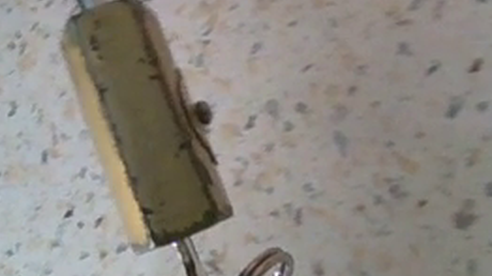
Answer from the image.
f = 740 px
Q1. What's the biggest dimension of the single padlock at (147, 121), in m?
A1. 0.026 m.

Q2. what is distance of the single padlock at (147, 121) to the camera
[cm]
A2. 7.9 cm.

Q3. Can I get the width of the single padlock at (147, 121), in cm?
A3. 1.1 cm.

